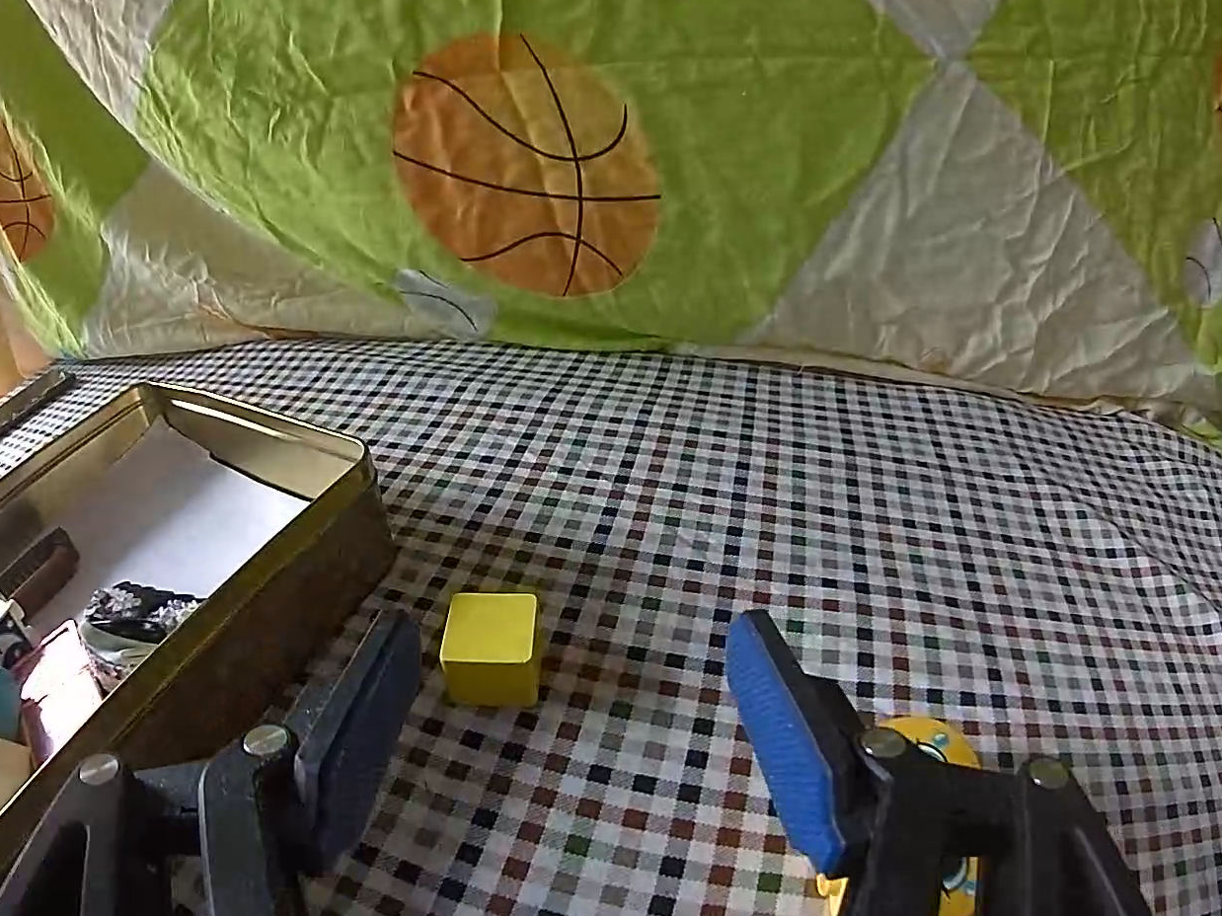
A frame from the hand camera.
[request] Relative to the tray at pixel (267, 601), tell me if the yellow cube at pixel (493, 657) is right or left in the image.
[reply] right
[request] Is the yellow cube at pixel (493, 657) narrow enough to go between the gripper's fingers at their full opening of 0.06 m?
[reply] yes
